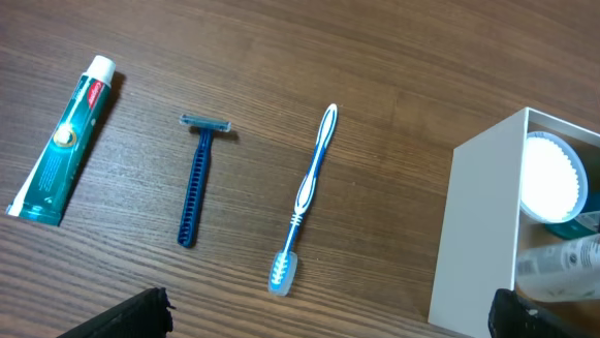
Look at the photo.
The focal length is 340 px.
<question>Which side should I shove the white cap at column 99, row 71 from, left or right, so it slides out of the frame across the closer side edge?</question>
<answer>right</answer>
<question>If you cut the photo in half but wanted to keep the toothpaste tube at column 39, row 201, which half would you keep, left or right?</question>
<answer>left</answer>
